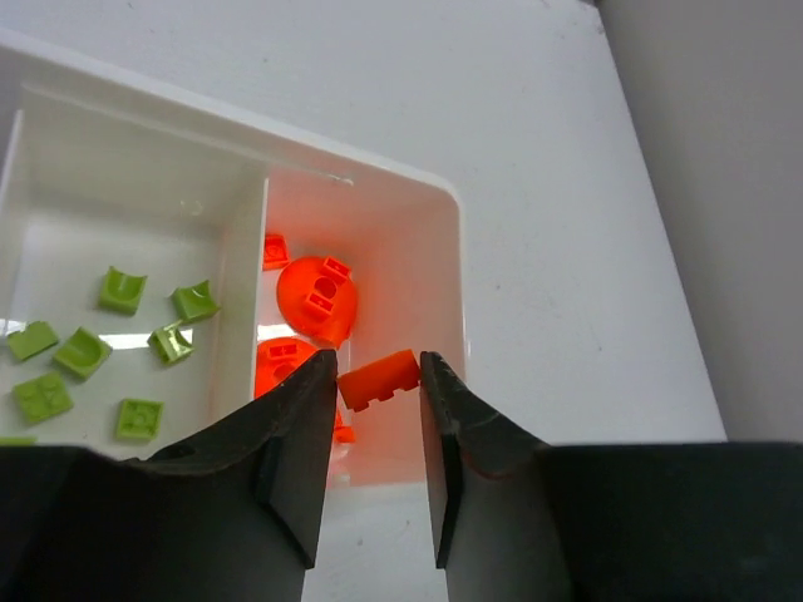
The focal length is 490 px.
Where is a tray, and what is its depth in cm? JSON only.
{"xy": [454, 212], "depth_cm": 23.5}
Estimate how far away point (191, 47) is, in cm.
27.9
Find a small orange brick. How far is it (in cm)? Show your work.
Pixel: (379, 380)
Opposite edges: (373, 362), (388, 399)
Size in pixels = sqrt((388 - 373)^2 + (399 - 362)^2) = 40 px
Actual size ≈ 1.2 cm
Depth = focal length * actual size / size in pixels = 490 * 1.2 / 40 = 14.7 cm
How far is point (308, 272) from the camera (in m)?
0.268
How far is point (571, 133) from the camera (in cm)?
48.2
